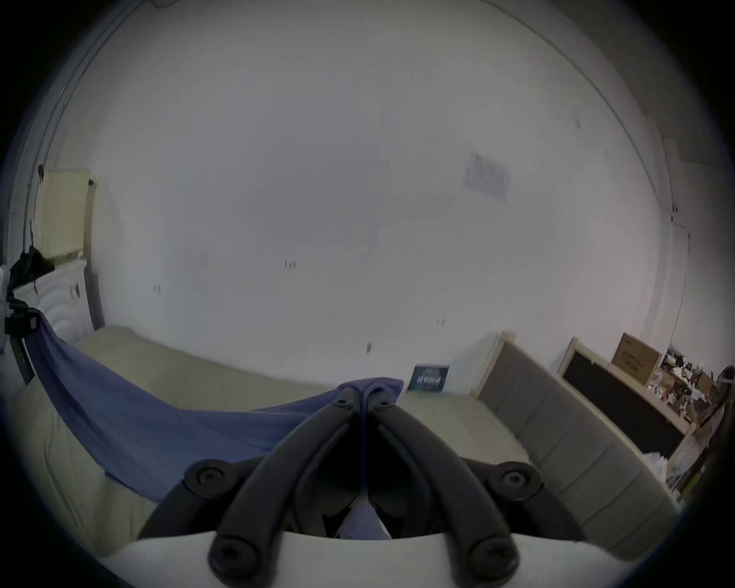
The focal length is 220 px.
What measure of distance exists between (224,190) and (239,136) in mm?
194

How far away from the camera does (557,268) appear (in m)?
0.762

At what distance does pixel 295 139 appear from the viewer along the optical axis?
539 millimetres

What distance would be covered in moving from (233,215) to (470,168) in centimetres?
80.6

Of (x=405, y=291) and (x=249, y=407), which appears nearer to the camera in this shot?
(x=249, y=407)

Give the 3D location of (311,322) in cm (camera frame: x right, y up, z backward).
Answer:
(-18.1, -8.9, -68.5)

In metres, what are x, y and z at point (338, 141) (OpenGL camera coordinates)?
(-0.087, 0.467, -0.557)

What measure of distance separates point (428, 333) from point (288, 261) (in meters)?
0.527

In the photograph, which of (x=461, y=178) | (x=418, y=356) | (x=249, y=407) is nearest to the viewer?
(x=249, y=407)

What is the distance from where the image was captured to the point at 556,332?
0.860 metres

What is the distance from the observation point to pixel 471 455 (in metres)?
0.460

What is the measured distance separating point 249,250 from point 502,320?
3.152ft

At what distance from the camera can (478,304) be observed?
0.740m

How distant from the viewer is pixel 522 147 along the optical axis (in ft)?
2.014

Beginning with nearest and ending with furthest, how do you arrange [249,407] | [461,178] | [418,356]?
[249,407]
[461,178]
[418,356]

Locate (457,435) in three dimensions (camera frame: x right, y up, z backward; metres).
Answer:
(0.273, -0.430, -0.537)

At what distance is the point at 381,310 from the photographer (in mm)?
701

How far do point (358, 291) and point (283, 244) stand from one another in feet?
0.888

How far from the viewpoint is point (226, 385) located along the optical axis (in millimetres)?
559

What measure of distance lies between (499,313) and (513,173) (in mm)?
565

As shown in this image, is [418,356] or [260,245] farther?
[418,356]

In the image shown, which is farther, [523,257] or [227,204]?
[523,257]

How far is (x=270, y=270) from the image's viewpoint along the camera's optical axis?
0.625m
